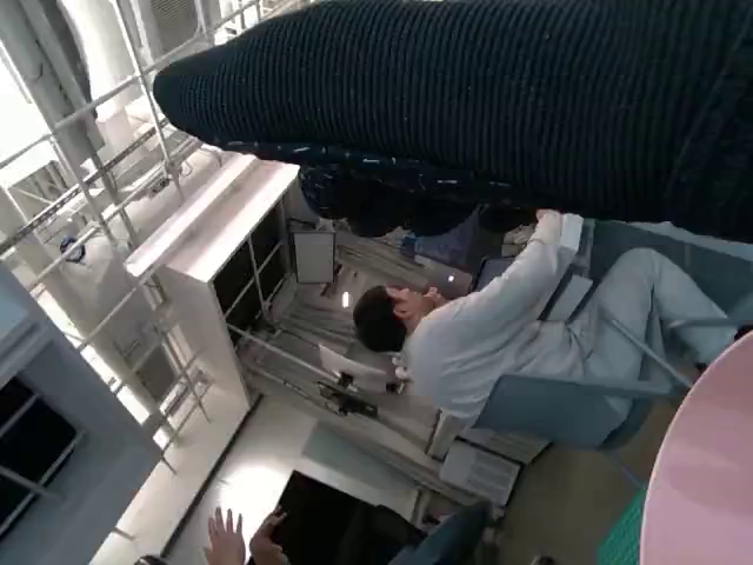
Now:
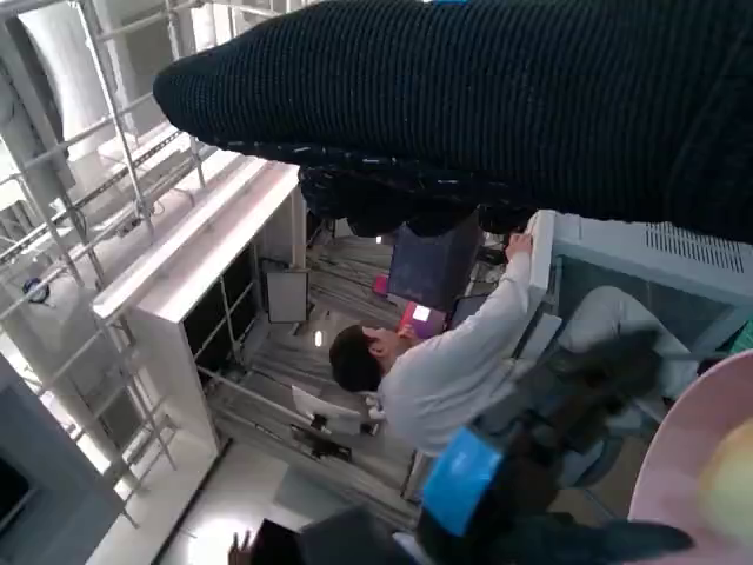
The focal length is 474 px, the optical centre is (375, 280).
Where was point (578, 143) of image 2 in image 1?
on the gripper
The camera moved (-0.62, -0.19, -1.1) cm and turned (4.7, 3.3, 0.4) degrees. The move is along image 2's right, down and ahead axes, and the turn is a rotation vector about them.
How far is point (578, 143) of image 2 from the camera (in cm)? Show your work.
Match in image 1: it moves with the camera, so can't triangulate
Estimated depth ≈ 9.1 cm
